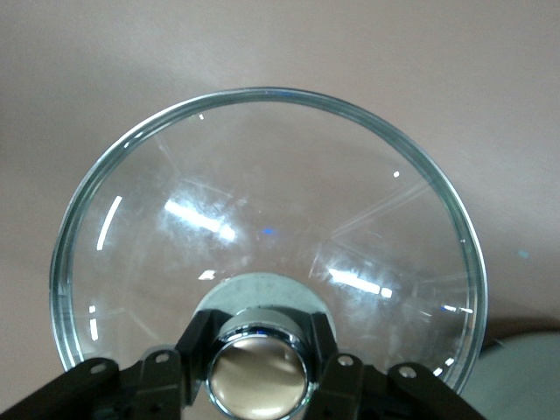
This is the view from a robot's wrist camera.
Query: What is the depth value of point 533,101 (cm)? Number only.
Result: 33.0
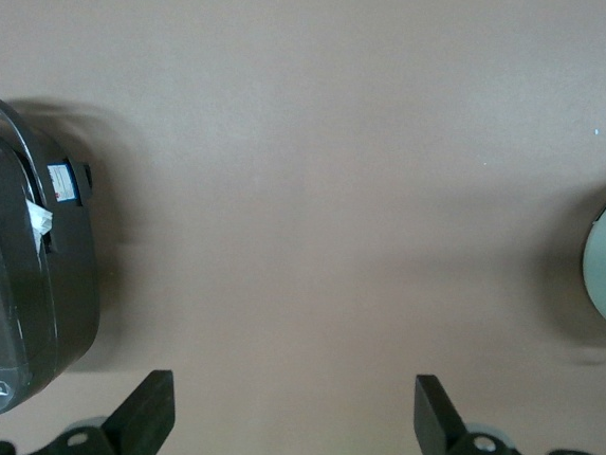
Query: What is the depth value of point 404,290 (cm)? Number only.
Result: 60.4
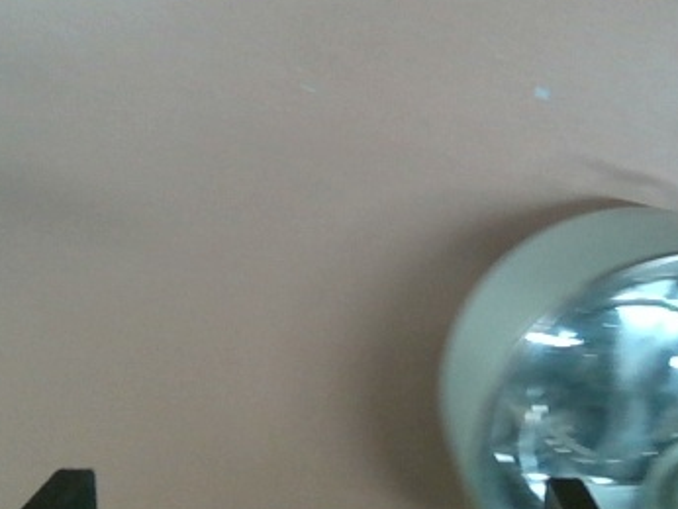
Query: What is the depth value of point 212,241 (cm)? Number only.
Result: 52.7
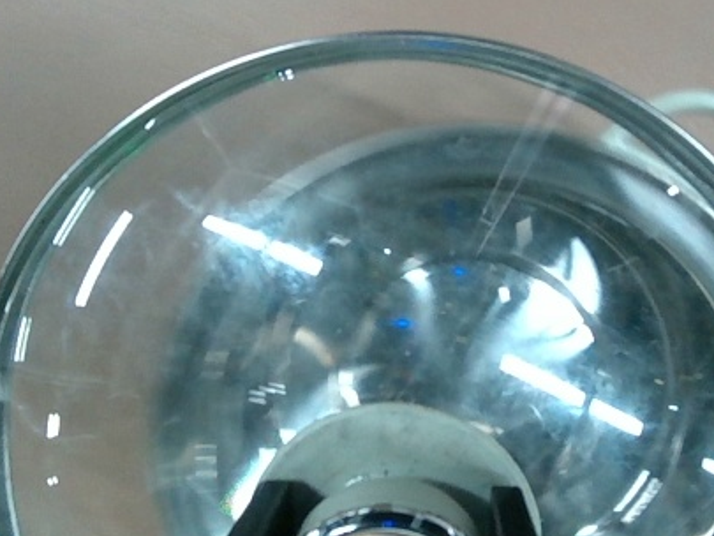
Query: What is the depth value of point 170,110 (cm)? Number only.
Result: 19.0
